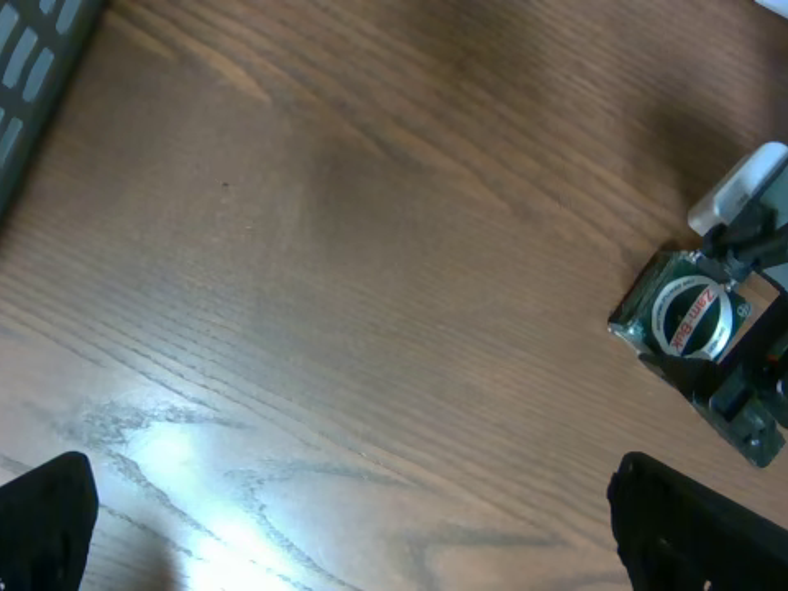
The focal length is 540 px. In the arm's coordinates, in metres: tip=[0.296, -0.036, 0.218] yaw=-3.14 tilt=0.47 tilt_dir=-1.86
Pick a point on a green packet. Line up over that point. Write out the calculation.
Green packet: pixel (678, 317)
Spot straight below the gripper: (290, 348)
Gap right in the picture: about 0.234 m
Gap up in the picture: about 0.022 m
Picture right, in the arm's axes = (cos(yaw), sin(yaw)) = (cos(-3.14), sin(-3.14)) = (-1.000, -0.002)
Picture up, in the arm's axes = (-sin(yaw), cos(yaw)) = (0.002, -1.000)
Move = gap right * picture right + gap up * picture up = 0.234 * (-1.000, -0.002) + 0.022 * (0.002, -1.000) = (-0.234, -0.022) m
Target = tip + move = (0.296, -0.036) + (-0.234, -0.022) = (0.062, -0.058) m
Distance to move = sqrt((-0.234)^2 + (-0.022)^2) = 0.235 m
Lined up already (within 0.02 m)? 0.235 >= 0.02, so no
